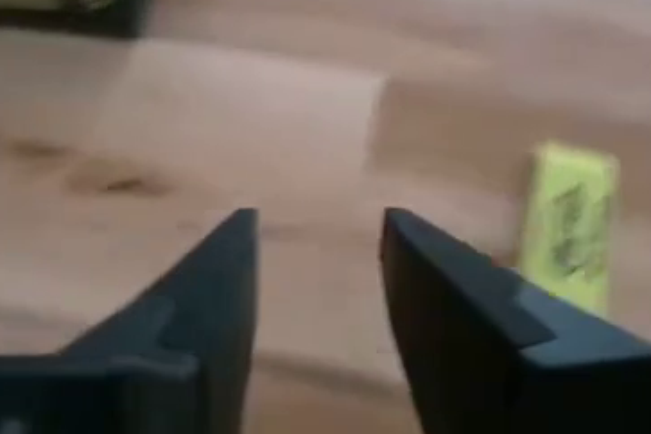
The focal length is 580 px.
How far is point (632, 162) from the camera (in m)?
0.169
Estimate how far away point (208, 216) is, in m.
0.167
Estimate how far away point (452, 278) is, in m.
0.075
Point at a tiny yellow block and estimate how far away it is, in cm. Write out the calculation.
Pixel: (574, 176)
Edges: (526, 225), (608, 231)
Apparent size = √((608 − 526)² + (231 − 225)²) = 82 px
Actual size ≈ 2.2 cm
Distance = focal length × actual size / apparent size = 580 × 2.2 / 82 = 15.6 cm
